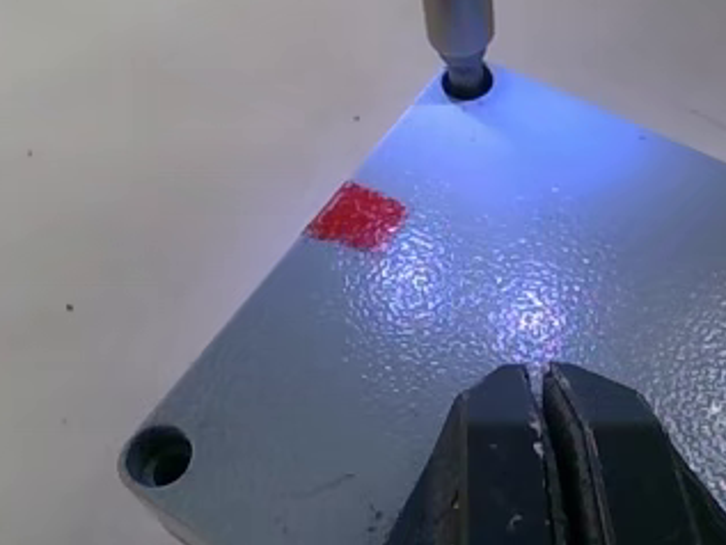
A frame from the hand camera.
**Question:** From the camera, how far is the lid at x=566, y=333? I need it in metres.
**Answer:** Somewhere near 0.109 m.

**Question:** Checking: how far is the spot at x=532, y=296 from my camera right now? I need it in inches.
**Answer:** That's 4.4 in.

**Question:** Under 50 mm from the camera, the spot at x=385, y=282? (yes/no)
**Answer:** No.

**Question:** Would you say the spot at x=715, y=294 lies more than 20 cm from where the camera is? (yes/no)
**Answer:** No.

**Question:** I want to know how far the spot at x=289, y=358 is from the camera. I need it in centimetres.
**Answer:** Its depth is about 11.1 cm.

